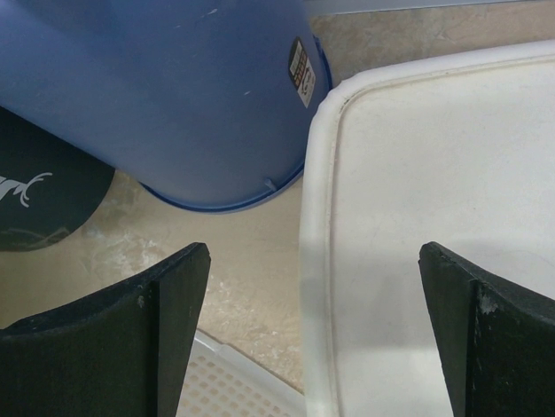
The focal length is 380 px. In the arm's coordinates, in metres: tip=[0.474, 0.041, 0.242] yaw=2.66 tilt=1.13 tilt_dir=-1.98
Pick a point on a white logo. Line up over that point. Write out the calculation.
White logo: pixel (3, 184)
Where the gripper would land: (323, 257)
Error right in the picture ≈ -0.268 m
Error up in the picture ≈ 0.070 m
Picture right, in the arm's axes = (cos(yaw), sin(yaw)) = (cos(2.66), sin(2.66)) = (-0.886, 0.463)
Picture up, in the arm's axes = (-sin(yaw), cos(yaw)) = (-0.463, -0.886)
Move = error right · picture right + error up · picture up = -0.268 · (-0.886, 0.463) + 0.070 · (-0.463, -0.886) = (0.205, -0.186) m
Target = tip + move = (0.474, 0.041) + (0.205, -0.186) = (0.679, -0.145) m
Distance to move = √(0.205² + (-0.186)²) = 0.277 m
Lined up before the move (within 0.02 m)? 0.277 ≥ 0.02, so no
